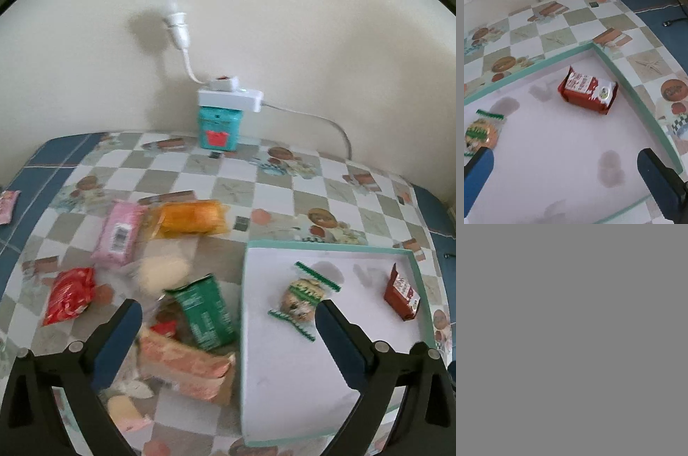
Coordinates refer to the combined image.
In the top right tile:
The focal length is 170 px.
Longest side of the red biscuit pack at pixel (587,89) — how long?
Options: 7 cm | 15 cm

7 cm

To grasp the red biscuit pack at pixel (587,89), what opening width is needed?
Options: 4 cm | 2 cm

4 cm

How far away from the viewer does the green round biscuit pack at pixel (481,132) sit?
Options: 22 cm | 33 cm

22 cm

